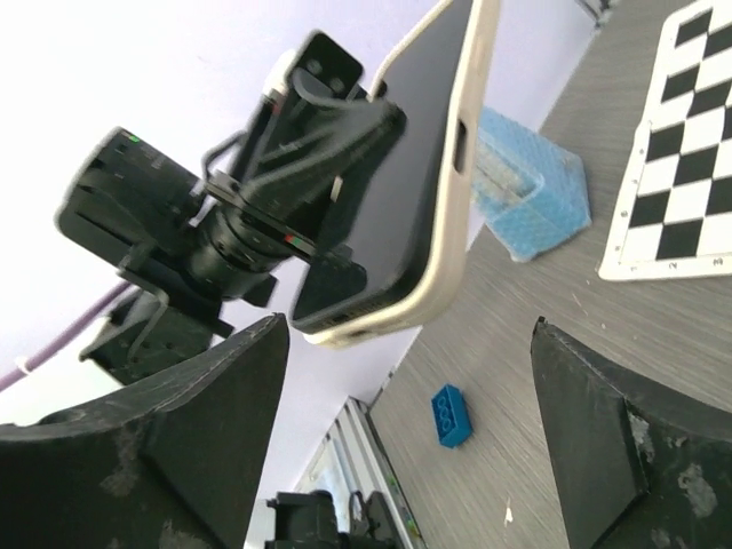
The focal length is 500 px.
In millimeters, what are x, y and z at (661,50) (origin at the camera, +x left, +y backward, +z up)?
(-329, -515, 249)

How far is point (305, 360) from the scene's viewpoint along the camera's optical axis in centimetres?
78.4

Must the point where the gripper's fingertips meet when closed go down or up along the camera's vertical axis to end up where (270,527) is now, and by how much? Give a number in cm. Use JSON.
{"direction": "down", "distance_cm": 22.0}

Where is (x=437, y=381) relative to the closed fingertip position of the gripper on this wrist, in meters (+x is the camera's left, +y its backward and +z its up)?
(-0.079, -0.472, -0.118)

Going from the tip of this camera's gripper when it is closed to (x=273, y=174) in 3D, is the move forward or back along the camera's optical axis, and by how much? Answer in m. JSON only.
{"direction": "forward", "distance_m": 0.072}

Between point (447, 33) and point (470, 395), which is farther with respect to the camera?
point (470, 395)

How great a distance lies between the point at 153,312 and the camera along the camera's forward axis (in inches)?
13.00

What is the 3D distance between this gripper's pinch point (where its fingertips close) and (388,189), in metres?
0.050

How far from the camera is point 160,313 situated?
0.324 metres

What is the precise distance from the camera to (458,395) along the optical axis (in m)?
0.552

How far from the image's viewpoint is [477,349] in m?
0.576

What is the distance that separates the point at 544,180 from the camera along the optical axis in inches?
19.22

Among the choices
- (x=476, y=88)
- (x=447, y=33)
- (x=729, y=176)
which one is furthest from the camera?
(x=729, y=176)

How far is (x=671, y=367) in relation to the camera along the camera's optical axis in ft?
1.147

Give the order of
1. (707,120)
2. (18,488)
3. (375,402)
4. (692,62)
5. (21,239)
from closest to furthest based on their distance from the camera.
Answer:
(18,488)
(707,120)
(692,62)
(21,239)
(375,402)

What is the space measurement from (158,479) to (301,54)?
282 mm

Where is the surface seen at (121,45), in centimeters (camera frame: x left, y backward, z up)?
(28.3, -60.6, 26.8)

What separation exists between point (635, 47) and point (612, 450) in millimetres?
632

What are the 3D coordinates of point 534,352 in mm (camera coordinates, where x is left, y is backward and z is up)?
(-49, -140, -23)

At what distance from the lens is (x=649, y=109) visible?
49.1 cm

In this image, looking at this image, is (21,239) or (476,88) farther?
(21,239)

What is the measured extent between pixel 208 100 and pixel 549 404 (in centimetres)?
62.8

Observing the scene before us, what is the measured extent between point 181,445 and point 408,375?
0.619 m

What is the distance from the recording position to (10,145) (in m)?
0.612

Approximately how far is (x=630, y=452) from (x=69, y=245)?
71.4 cm

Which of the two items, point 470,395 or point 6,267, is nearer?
point 470,395

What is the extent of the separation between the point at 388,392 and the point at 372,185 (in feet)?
1.882
